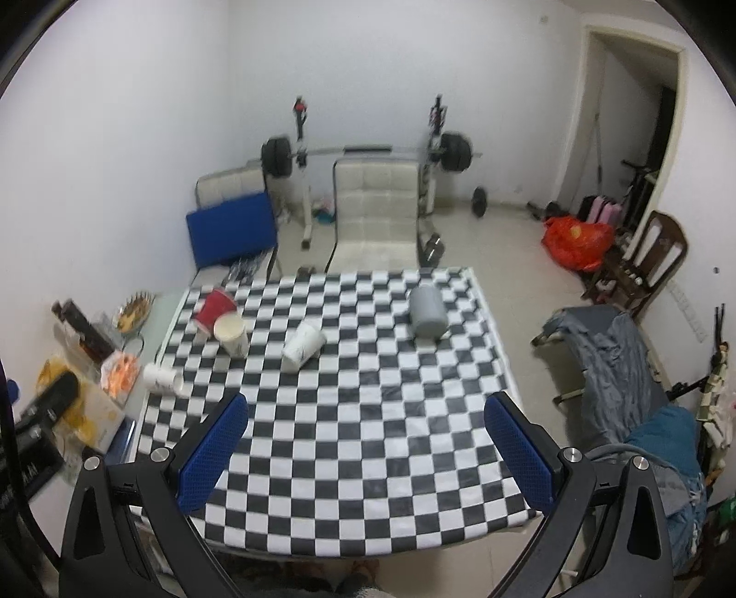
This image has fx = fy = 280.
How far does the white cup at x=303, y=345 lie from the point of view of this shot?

I'd say 58.6 cm.

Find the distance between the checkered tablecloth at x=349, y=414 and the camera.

The depth is 54.3 cm.

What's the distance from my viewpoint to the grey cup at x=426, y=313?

Its depth is about 61.7 cm.

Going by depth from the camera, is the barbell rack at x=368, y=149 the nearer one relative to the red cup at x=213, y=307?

no

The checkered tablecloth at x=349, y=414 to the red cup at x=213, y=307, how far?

I get 42.6 cm.

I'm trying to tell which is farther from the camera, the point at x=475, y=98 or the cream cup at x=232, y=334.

My answer is the point at x=475, y=98.

